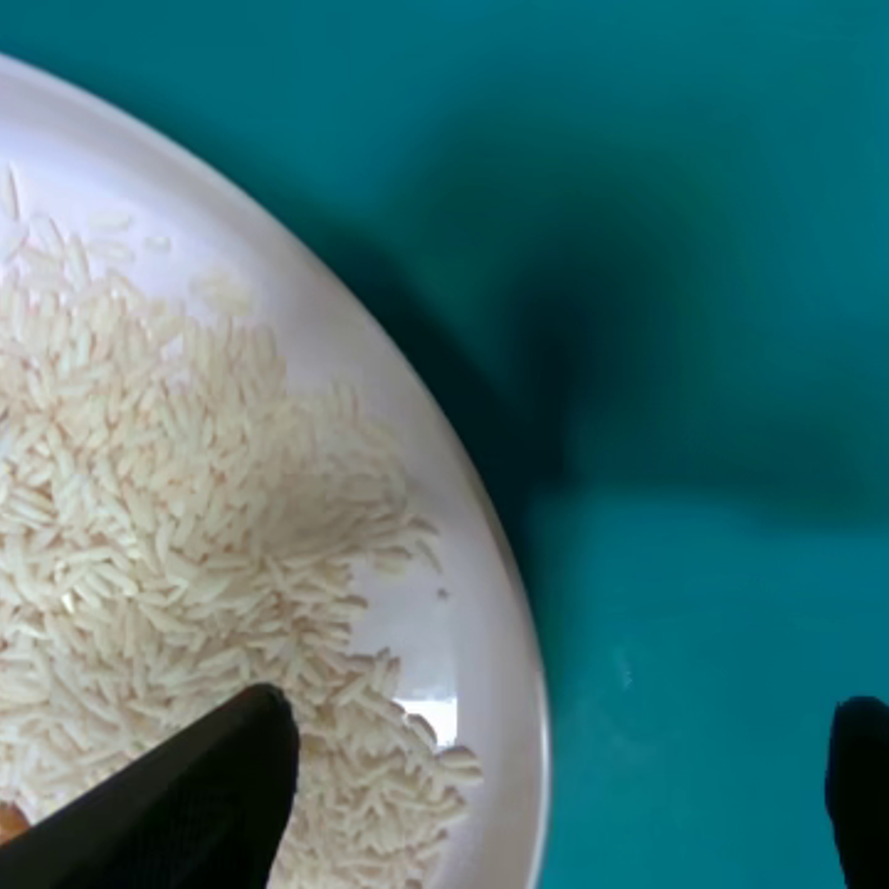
<question>Distance from the jaw tips to the rice at (38,603) along the approach axis?</question>
<answer>0.025 m</answer>
<question>How far do the fingertips need to slide left or right to match up with the rice at (38,603)?</question>
<answer>left: 0.077 m</answer>
